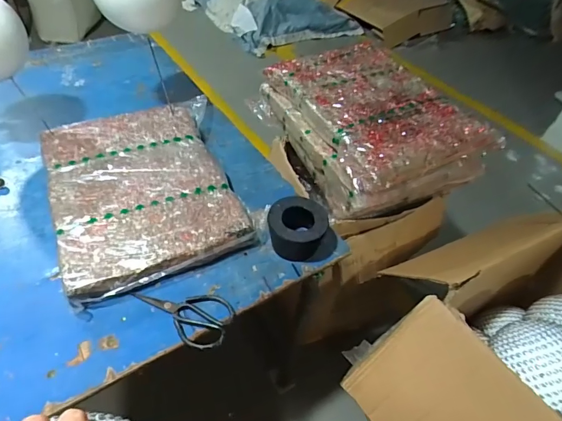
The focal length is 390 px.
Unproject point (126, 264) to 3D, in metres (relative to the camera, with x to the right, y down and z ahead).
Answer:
(-0.275, 0.097, 0.701)

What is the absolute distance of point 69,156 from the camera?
90.1 cm

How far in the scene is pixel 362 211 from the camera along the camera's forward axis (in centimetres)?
87.6

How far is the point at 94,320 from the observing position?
2.213 feet

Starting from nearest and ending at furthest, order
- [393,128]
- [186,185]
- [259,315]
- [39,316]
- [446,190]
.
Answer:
[39,316]
[186,185]
[393,128]
[446,190]
[259,315]

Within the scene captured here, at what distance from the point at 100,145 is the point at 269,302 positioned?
0.743 metres

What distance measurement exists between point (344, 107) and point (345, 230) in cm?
30.8

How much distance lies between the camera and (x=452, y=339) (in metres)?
0.708

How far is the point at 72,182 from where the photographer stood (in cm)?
83.9

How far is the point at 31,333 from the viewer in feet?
2.141

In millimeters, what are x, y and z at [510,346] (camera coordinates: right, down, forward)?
(443, 262, 760)

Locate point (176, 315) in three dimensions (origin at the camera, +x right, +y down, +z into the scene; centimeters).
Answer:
(-18.4, 18.4, 68.9)

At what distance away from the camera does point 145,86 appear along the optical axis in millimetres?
1253

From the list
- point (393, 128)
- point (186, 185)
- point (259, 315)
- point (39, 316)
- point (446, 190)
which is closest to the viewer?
point (39, 316)

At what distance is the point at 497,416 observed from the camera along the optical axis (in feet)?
2.190

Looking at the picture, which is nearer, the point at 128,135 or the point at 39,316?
the point at 39,316

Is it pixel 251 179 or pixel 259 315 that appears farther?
pixel 259 315

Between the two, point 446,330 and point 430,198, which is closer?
point 446,330

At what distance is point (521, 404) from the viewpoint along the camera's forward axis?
64.9 centimetres

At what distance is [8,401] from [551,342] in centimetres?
89.7

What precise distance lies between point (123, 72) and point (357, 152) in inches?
35.37

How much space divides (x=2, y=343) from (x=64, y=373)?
0.411 ft

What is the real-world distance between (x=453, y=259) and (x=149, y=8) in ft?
3.198
